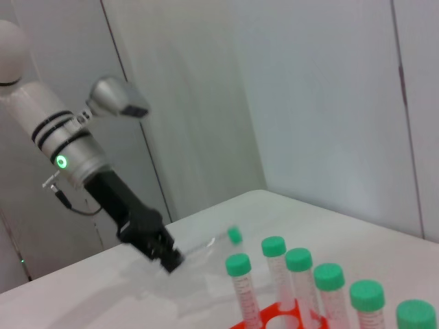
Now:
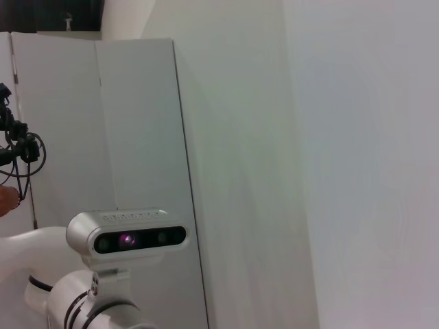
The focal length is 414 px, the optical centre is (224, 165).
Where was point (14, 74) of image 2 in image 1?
out of view
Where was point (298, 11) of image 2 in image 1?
out of view
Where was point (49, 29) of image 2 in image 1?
out of view
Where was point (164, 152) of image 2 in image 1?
[93, 49]
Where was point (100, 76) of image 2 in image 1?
out of view
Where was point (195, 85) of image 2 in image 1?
out of view
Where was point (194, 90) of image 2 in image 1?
out of view
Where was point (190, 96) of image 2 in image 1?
out of view
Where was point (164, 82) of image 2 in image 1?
out of view
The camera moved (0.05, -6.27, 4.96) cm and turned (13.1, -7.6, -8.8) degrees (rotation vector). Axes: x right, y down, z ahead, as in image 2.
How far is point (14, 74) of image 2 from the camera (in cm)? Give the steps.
Same point in image 1: out of view, so can't triangulate
Depth ≈ 145.2 cm
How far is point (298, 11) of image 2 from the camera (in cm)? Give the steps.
Same point in image 1: out of view, so can't triangulate
Depth ≈ 69.9 cm
